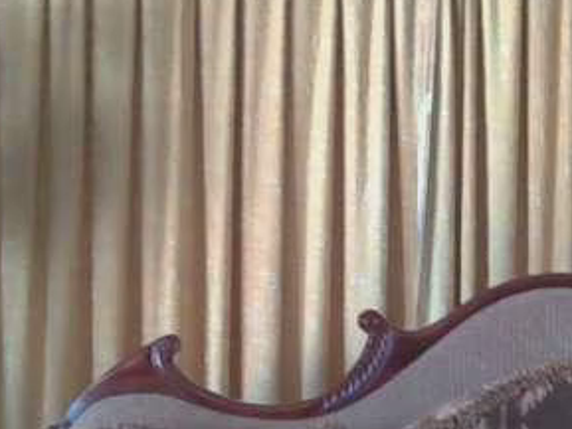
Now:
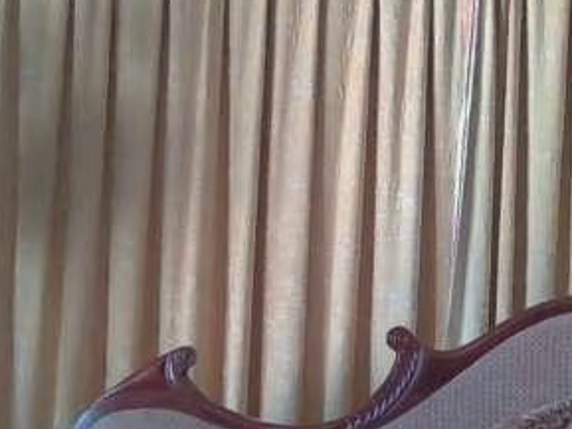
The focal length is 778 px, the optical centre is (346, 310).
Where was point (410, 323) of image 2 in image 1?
[380, 306]
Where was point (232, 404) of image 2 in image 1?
[215, 387]
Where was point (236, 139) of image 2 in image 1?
[210, 137]
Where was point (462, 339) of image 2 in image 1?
[429, 319]
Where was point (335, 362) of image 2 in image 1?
[311, 345]
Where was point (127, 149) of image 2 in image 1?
[106, 149]
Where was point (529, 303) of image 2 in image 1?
[490, 284]
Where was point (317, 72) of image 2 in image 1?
[286, 71]
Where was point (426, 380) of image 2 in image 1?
[396, 358]
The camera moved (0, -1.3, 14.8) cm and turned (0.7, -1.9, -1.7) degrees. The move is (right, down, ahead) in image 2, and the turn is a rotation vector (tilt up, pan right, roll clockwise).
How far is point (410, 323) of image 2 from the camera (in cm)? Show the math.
Same point in image 1: (380, 306)
Lens distortion: small
Corrected for the turn = (380, 306) rotated by (-0.7, 1.9, 1.7) degrees = (406, 317)
Shift in y = 317 - 323 = -6 px, too small to triangulate
Depth: about 245.4 cm
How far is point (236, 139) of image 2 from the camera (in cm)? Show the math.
Same point in image 1: (210, 137)
Lens distortion: small
Corrected for the turn = (210, 137) rotated by (-0.7, 1.9, 1.7) degrees = (242, 144)
Shift in x = 242 - 236 = 6 px, too small to triangulate
Depth: about 254.3 cm
